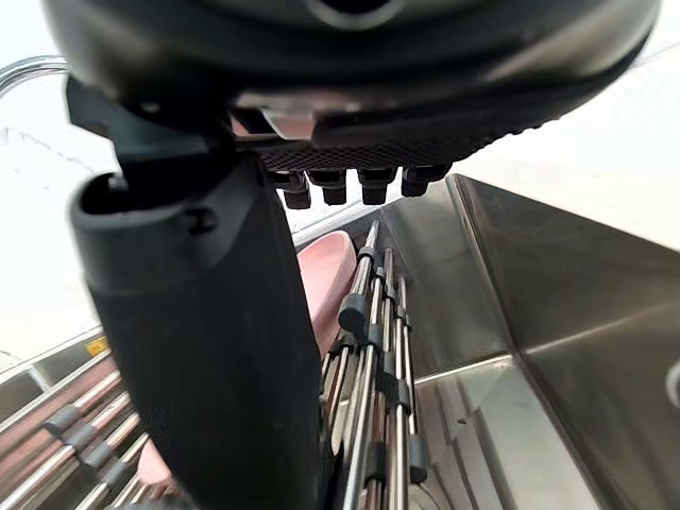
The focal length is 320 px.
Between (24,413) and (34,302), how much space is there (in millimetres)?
513

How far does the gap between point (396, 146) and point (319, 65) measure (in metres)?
0.033

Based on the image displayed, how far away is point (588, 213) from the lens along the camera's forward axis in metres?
0.120

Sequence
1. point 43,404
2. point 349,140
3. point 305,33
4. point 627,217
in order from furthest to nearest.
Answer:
point 43,404 > point 627,217 > point 349,140 > point 305,33

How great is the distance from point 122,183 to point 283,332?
0.037 metres

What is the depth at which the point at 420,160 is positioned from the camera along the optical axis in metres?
0.083

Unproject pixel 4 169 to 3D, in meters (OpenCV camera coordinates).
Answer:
(-0.557, -0.145, 0.505)

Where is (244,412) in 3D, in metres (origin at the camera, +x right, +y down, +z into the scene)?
(-0.018, 0.027, 0.055)

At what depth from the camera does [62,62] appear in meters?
0.340

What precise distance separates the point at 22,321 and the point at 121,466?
0.621 meters

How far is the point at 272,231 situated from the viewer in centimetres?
6.2

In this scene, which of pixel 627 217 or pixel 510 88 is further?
pixel 627 217

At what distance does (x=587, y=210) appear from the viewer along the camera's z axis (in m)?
0.121

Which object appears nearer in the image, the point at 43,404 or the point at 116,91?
the point at 116,91

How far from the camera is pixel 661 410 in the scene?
6.95 inches

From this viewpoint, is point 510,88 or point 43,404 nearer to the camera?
point 510,88

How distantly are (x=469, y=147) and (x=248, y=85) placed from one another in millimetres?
49

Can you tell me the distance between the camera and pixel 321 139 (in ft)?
0.212

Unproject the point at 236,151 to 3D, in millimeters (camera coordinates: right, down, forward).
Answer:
(-21, -20, 60)

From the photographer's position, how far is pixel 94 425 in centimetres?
20.8

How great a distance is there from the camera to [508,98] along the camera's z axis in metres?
0.050

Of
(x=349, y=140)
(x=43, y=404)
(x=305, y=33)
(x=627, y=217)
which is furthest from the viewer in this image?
(x=43, y=404)

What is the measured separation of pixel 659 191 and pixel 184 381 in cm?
16.7
